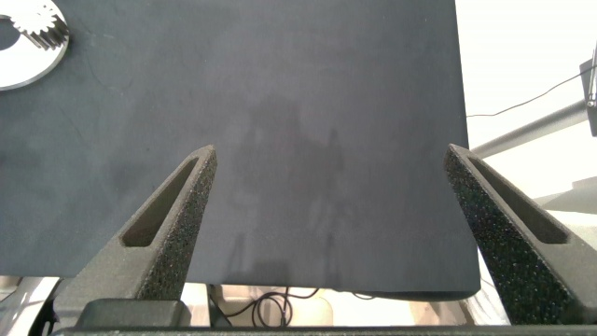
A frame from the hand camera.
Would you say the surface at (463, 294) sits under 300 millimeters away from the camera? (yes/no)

No.

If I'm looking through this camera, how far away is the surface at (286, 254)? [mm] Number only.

338

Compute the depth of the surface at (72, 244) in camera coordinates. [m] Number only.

0.311

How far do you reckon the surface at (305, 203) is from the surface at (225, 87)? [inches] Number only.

6.9

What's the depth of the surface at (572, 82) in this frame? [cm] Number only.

63.4

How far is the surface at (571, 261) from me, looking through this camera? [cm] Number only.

7.2

